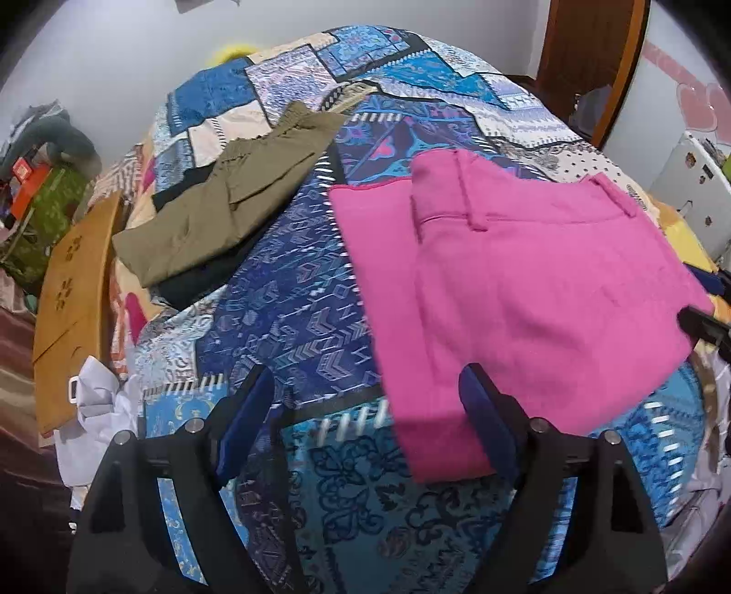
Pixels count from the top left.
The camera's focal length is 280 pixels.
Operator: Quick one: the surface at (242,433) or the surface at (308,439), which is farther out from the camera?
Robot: the surface at (308,439)
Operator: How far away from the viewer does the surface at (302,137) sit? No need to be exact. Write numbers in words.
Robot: thirteen inches
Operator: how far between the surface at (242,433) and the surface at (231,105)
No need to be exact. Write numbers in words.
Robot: twenty-four inches
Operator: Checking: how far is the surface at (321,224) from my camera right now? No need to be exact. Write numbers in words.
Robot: eight inches
